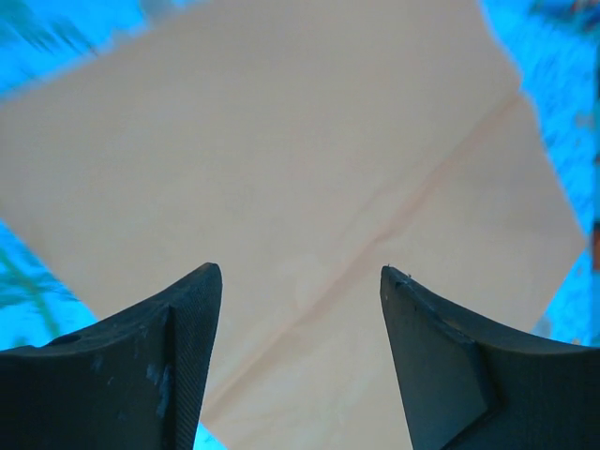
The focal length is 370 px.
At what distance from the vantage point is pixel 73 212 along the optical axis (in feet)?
0.91

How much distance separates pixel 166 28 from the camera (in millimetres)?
305

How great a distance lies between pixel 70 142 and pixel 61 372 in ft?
0.91

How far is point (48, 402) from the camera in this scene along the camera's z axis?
54 millimetres

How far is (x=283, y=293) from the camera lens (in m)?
0.35

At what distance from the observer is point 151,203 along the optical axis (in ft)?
0.99

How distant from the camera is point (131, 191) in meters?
0.29

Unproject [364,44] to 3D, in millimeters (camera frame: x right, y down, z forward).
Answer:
(72, -194, 390)

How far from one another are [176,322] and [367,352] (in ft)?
1.10

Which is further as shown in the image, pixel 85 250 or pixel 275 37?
pixel 275 37

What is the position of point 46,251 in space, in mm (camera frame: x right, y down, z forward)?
(-186, 19, 270)

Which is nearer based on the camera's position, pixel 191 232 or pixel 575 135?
pixel 191 232

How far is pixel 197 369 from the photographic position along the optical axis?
117 mm

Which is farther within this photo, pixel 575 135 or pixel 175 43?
pixel 575 135

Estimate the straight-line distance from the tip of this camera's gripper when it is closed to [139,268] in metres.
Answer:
0.20

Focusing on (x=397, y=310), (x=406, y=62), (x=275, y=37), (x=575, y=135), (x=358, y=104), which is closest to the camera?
(x=397, y=310)

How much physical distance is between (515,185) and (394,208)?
214 millimetres

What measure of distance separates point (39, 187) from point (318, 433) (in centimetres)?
33.5

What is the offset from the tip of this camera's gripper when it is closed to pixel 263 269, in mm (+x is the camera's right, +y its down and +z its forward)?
(-32, 22, 194)

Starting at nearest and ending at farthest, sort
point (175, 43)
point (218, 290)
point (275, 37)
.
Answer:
1. point (218, 290)
2. point (175, 43)
3. point (275, 37)

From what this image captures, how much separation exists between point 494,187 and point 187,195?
0.39 metres

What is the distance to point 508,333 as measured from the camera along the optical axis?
7.9 centimetres

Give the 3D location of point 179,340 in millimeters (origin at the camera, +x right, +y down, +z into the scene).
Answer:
(-32, 31, 99)

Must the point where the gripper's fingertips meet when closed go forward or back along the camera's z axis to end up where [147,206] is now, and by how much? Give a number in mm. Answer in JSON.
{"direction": "forward", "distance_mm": 151}

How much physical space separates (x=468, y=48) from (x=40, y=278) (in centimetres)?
51.9

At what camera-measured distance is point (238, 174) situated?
1.091 ft

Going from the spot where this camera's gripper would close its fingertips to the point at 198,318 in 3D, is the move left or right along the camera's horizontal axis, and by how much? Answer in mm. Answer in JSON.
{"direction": "left", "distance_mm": 33}
